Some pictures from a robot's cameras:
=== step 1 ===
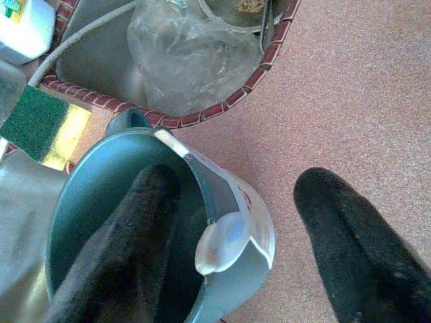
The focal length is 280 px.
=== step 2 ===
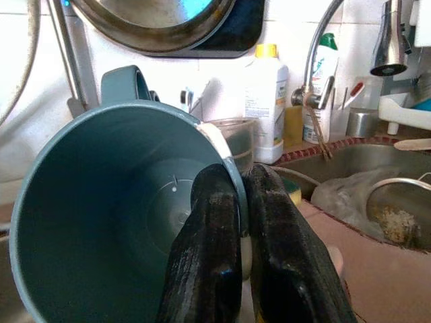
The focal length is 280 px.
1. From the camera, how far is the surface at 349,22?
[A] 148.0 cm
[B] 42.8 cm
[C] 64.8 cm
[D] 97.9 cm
C
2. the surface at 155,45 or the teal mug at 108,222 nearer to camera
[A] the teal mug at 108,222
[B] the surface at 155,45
A
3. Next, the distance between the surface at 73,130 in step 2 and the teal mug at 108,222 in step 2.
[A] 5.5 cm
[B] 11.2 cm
A
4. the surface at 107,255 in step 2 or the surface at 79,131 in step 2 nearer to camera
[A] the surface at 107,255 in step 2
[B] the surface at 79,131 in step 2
B
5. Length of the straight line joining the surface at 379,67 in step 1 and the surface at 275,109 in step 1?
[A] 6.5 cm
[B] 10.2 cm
A
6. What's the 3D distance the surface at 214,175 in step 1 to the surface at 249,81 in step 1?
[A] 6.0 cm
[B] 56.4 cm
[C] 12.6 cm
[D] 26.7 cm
C
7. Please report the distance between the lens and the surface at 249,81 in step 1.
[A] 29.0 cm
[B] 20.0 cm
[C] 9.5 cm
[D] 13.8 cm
B
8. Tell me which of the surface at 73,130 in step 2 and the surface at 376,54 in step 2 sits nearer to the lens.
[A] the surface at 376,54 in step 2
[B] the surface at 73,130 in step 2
B
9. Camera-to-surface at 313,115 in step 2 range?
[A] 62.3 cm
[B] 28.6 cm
A
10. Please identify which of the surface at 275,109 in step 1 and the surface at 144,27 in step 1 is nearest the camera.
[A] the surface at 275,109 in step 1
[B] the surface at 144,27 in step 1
A
